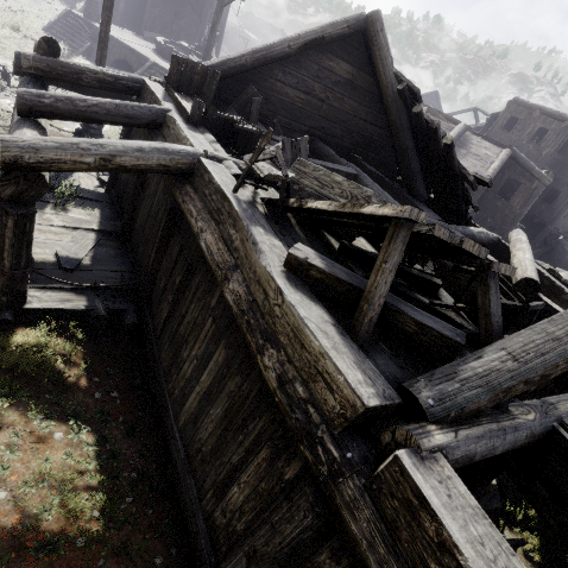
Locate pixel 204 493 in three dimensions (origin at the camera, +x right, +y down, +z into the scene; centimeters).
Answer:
(-96, 253, 434)

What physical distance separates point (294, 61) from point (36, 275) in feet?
26.1

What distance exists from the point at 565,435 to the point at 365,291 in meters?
2.37

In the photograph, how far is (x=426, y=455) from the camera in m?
2.49

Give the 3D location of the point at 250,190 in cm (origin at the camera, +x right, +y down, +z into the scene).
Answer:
(-51, -135, 573)

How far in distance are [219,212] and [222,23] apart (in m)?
44.3

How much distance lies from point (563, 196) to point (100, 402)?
3129 cm

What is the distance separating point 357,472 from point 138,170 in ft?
15.7

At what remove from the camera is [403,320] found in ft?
11.8

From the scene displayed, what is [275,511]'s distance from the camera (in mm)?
3211

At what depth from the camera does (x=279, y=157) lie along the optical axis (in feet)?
16.3

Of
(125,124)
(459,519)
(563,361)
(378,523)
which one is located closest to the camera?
(459,519)

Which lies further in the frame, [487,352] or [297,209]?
[297,209]

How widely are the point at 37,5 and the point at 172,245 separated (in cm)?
3712

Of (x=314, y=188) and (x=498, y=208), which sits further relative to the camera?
(x=498, y=208)

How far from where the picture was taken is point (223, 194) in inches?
194

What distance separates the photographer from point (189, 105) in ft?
25.3

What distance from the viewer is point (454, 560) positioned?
6.59ft

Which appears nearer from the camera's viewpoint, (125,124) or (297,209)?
(297,209)

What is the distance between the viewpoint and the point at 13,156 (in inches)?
183

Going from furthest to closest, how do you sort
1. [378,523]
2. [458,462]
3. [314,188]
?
[314,188]
[458,462]
[378,523]

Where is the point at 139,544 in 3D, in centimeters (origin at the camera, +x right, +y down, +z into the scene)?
(-170, 306, 415)

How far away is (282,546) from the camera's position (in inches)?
118
